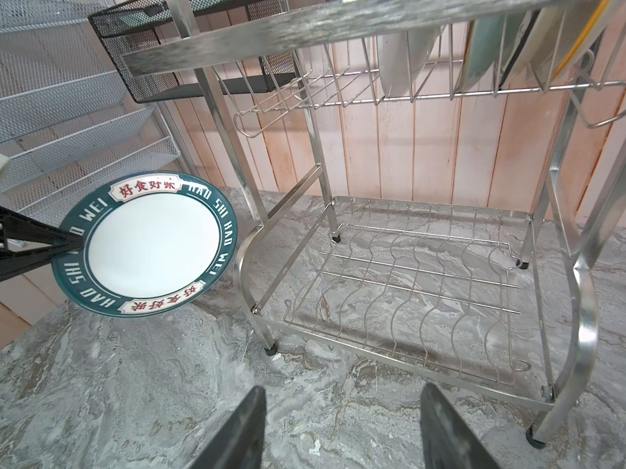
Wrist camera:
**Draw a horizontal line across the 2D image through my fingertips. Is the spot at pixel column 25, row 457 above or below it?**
below

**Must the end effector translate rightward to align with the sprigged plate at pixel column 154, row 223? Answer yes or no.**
no

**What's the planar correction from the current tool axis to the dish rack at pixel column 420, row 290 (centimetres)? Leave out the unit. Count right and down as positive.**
(+11.2, +16.2)

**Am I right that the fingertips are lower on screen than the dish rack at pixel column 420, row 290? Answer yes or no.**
yes

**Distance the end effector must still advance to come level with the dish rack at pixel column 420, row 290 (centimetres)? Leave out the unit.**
28.8

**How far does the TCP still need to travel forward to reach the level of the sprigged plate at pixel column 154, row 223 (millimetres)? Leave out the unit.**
272

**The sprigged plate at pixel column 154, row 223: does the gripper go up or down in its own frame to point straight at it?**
down

